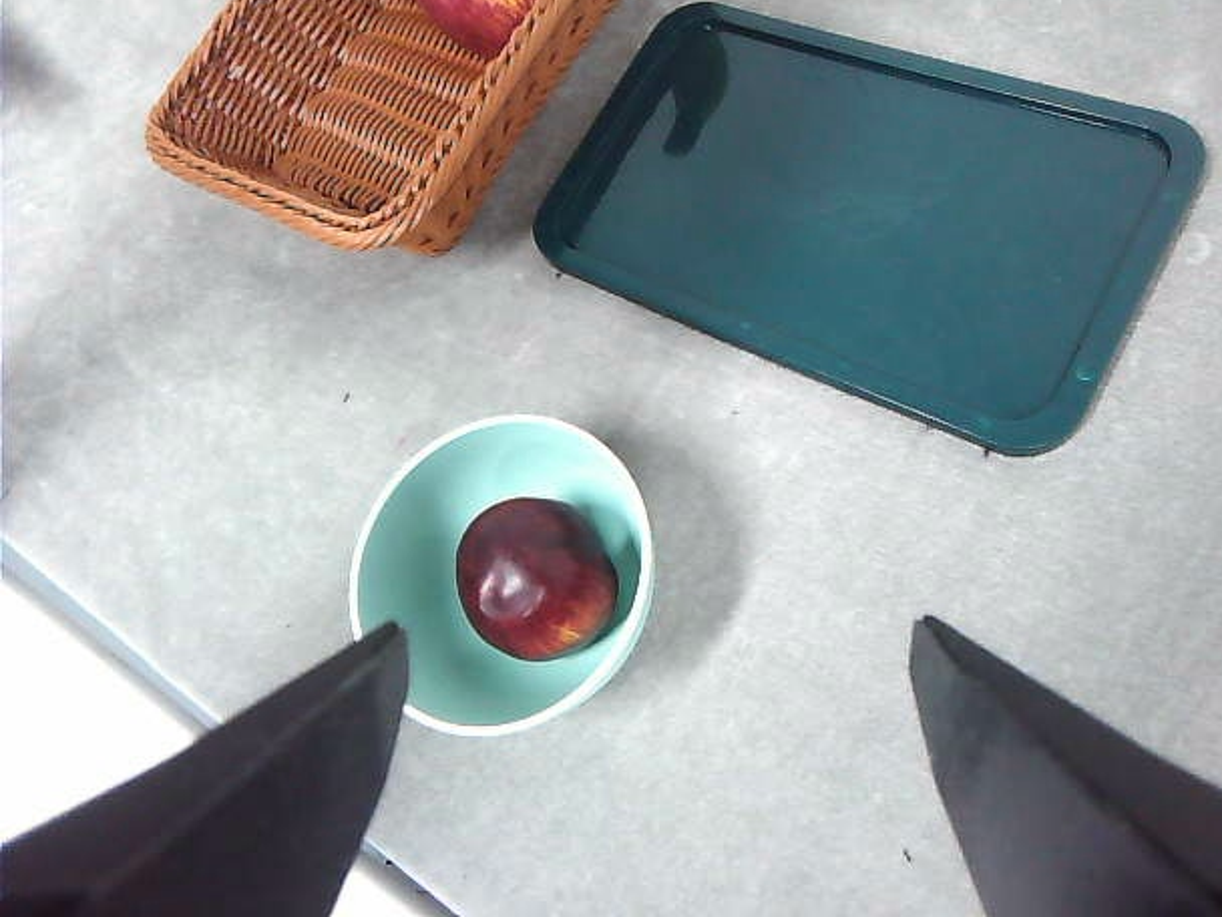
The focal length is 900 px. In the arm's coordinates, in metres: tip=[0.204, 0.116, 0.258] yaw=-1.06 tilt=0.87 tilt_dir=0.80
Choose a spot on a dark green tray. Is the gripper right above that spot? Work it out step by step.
Dark green tray: pixel (875, 216)
Where the gripper would land: (861, 789)
Error right in the picture ~ 0.028 m
Error up in the picture ~ 0.236 m
Picture right, in the arm's axes = (cos(yaw), sin(yaw)) = (cos(-1.06), sin(-1.06)) = (0.489, -0.872)
Picture up, in the arm's axes = (-sin(yaw), cos(yaw)) = (0.872, 0.489)
Move = error right * picture right + error up * picture up = 0.028 * (0.489, -0.872) + 0.236 * (0.872, 0.489) = (0.219, 0.091) m
Target = tip + move = (0.204, 0.116) + (0.219, 0.091) = (0.423, 0.207) m
Distance to move = sqrt(0.219**2 + 0.091**2) = 0.237 m
Lined up (within 0.02 m)? 0.237 >= 0.02, so no
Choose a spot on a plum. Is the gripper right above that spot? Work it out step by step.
Plum: pixel (537, 578)
Where the gripper would land: (861, 789)
Error right in the picture ~ -0.103 m
Error up in the picture ~ 0.067 m
Picture right, in the arm's axes = (cos(yaw), sin(yaw)) = (cos(-1.06), sin(-1.06)) = (0.489, -0.872)
Picture up, in the arm's axes = (-sin(yaw), cos(yaw)) = (0.872, 0.489)
Move = error right * picture right + error up * picture up = -0.103 * (0.489, -0.872) + 0.067 * (0.872, 0.489) = (0.008, 0.123) m
Target = tip + move = (0.204, 0.116) + (0.008, 0.123) = (0.212, 0.239) m
Distance to move = sqrt(0.008**2 + 0.123**2) = 0.123 m
Lined up (within 0.02 m)? 0.123 >= 0.02, so no
